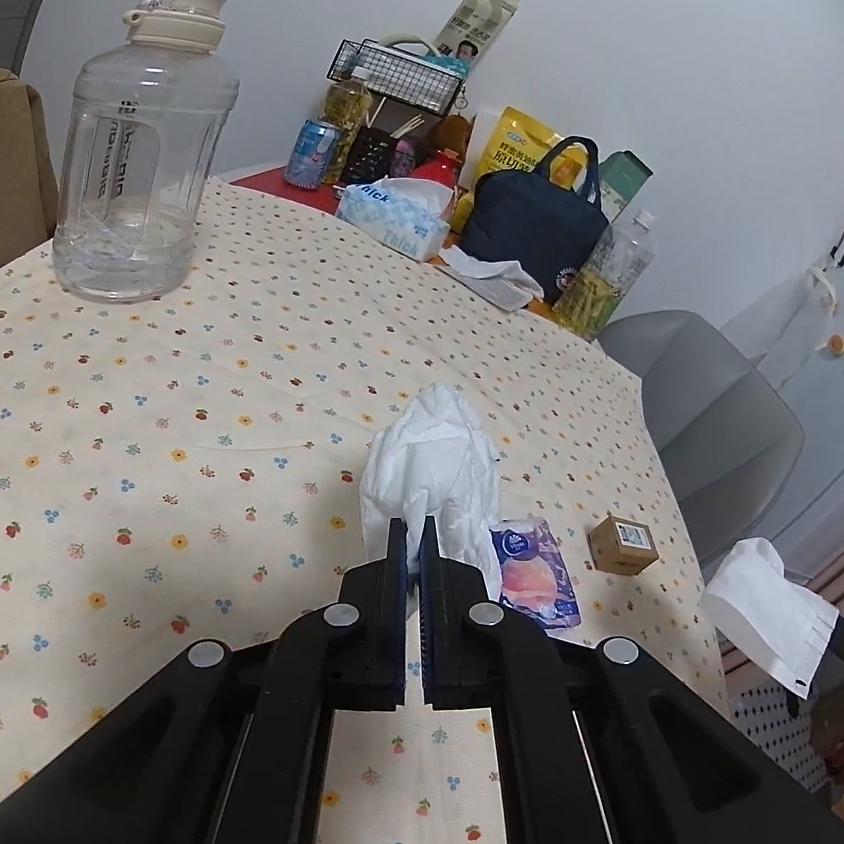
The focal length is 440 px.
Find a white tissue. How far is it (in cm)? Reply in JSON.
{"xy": [433, 461], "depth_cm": 13.5}
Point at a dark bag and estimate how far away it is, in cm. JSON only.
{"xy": [535, 221], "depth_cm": 62.4}
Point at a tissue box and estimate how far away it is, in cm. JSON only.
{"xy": [390, 219], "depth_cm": 51.5}
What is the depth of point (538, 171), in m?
0.615
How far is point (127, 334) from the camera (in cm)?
23.8
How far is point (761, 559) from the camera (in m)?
0.175
